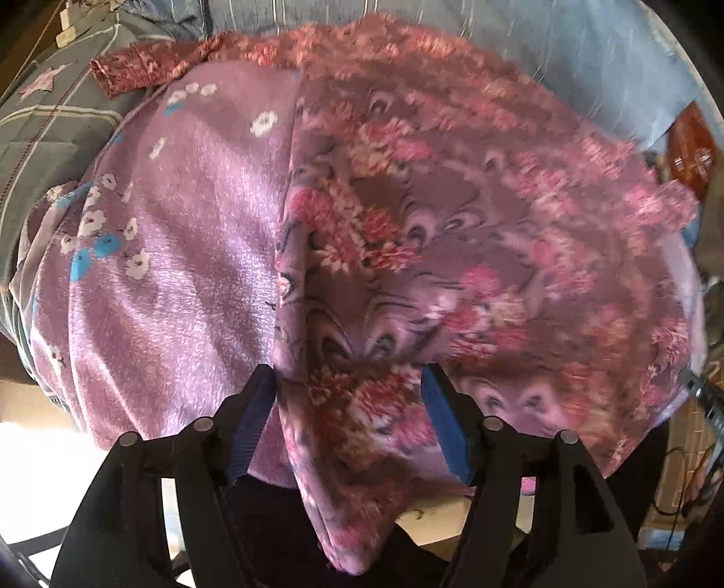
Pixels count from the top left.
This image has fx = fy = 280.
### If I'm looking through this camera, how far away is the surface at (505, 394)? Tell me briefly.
The camera is separated from the surface at (505, 394) by 120 millimeters.

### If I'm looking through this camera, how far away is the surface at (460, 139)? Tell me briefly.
The camera is separated from the surface at (460, 139) by 158 millimeters.

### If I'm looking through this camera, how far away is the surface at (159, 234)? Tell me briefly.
The camera is separated from the surface at (159, 234) by 122 millimeters.

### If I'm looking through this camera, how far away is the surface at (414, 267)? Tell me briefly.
The camera is separated from the surface at (414, 267) by 133 millimeters.

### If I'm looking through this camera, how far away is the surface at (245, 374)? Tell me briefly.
The camera is separated from the surface at (245, 374) by 117 millimeters.

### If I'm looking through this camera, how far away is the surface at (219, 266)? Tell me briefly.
The camera is separated from the surface at (219, 266) by 122 millimeters.

